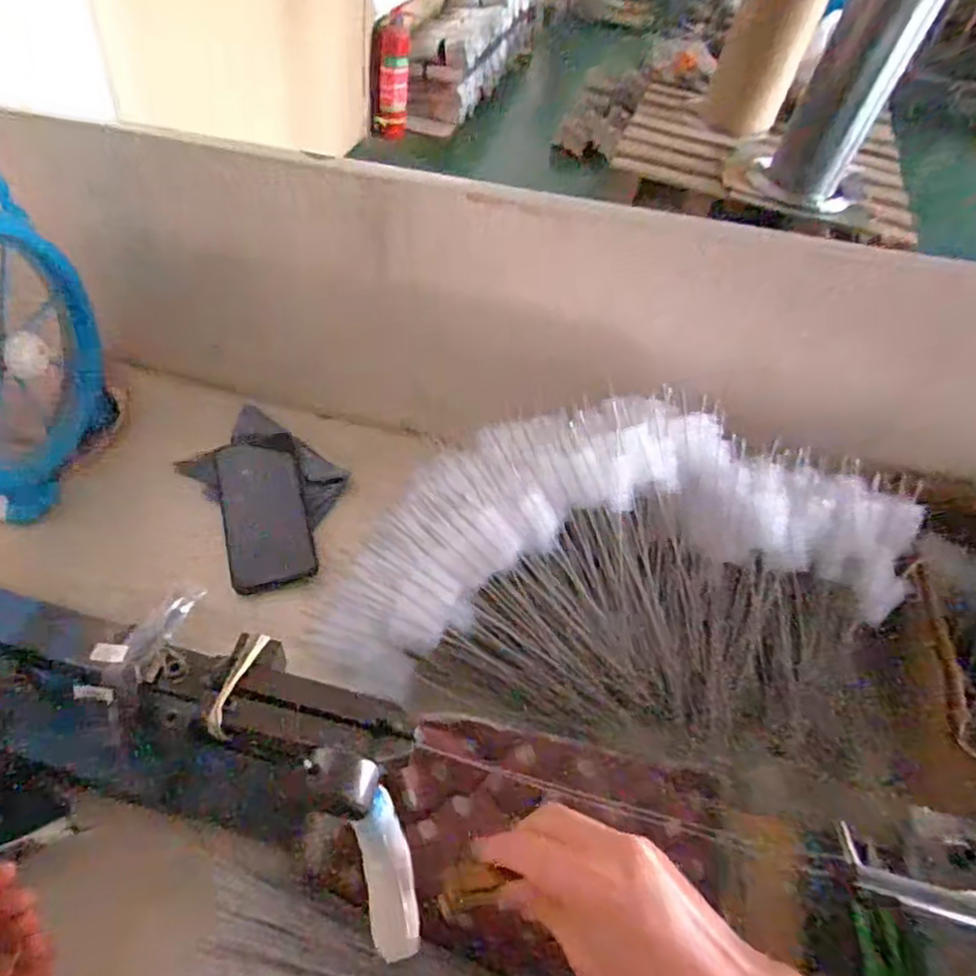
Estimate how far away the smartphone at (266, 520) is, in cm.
60.3
